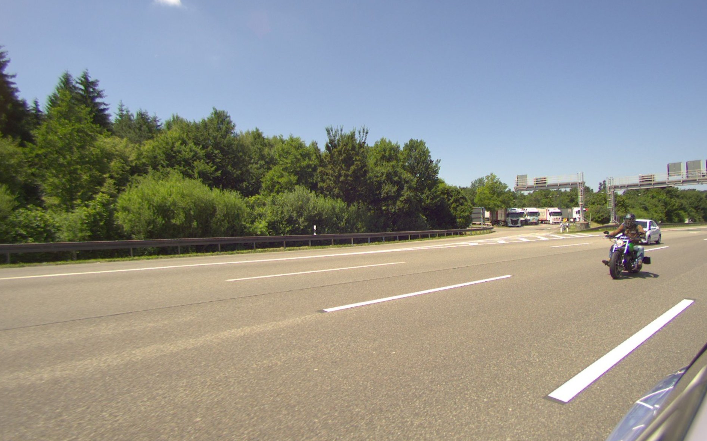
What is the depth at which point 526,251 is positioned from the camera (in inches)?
671

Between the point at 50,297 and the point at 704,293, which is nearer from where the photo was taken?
the point at 50,297

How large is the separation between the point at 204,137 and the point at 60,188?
20.2 meters

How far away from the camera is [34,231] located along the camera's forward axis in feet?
59.0

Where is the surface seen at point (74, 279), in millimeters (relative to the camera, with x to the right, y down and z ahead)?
(-6589, 1350, 8748)

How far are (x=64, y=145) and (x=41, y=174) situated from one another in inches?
81.0

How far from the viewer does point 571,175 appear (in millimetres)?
51710

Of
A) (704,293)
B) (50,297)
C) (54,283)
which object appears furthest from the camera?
(54,283)

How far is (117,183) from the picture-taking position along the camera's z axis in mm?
33315

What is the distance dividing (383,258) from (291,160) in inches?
886

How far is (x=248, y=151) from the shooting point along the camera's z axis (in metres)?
45.4

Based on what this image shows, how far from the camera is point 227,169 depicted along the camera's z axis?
4022 cm

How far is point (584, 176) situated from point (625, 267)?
156ft

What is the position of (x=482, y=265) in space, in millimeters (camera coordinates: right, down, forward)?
(4016, 1346, 11654)

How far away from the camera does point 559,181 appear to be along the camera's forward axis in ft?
173

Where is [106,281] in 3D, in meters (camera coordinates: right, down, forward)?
(-5.68, 1.36, 8.52)

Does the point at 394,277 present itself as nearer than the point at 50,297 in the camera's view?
No

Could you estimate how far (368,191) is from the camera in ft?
125

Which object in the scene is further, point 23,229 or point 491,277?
point 23,229

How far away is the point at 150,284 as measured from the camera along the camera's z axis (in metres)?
8.12

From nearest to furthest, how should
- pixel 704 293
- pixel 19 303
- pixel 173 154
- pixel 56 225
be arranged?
1. pixel 19 303
2. pixel 704 293
3. pixel 56 225
4. pixel 173 154

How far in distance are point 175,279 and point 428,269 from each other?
21.7ft

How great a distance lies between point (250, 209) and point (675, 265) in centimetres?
2410
